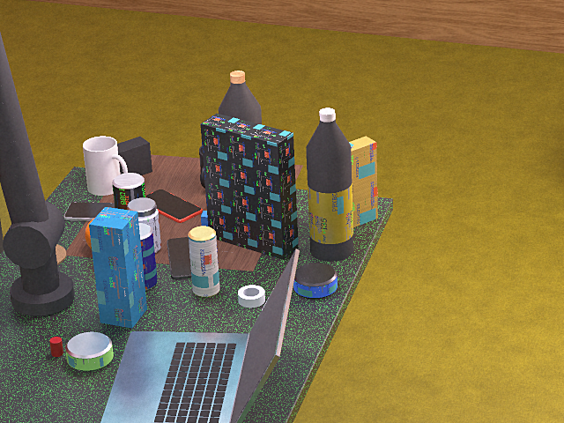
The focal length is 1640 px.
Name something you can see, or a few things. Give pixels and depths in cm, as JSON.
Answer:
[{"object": "mug", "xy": [101, 164], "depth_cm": 353.3}]

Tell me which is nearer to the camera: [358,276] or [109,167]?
[358,276]

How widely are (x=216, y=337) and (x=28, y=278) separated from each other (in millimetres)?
390

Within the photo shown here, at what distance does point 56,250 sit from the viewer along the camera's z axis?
3362mm

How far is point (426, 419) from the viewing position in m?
3.873

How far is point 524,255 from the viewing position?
451.0 centimetres

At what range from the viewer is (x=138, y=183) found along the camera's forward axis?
3.352 metres

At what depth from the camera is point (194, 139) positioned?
17.118ft

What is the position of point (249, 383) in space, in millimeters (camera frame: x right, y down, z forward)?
(-54, 291, 2776)

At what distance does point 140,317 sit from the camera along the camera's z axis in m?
3.133

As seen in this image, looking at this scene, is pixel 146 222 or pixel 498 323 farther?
pixel 498 323

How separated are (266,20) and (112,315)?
3.055m

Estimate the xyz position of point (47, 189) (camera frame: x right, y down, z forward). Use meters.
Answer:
(-0.709, -0.068, 4.969)

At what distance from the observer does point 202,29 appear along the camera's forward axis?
19.688ft

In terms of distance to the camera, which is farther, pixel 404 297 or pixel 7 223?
pixel 7 223

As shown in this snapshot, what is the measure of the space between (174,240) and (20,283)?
0.346 m

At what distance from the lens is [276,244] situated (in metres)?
3.290

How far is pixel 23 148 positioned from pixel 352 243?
0.698m
